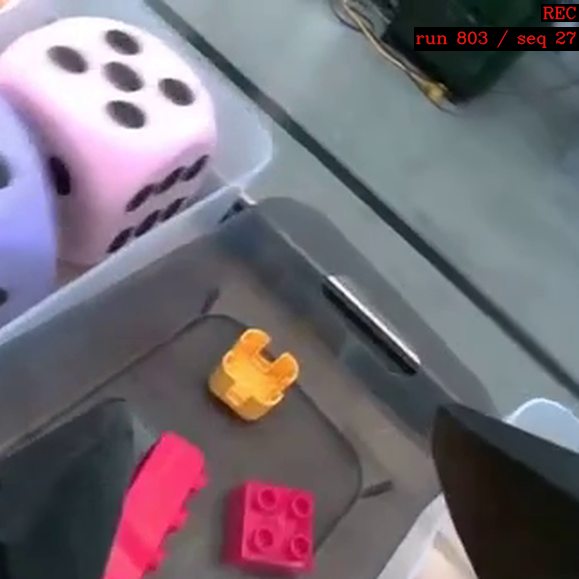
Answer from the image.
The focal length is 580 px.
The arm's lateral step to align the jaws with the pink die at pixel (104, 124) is 5.9 centimeters left.
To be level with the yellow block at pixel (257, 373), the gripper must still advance 15.0 centimeters.
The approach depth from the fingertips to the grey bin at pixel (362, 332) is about 15.5 centimeters.
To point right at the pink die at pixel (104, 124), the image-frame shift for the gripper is up.
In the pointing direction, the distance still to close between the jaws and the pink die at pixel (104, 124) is 14.0 centimeters.
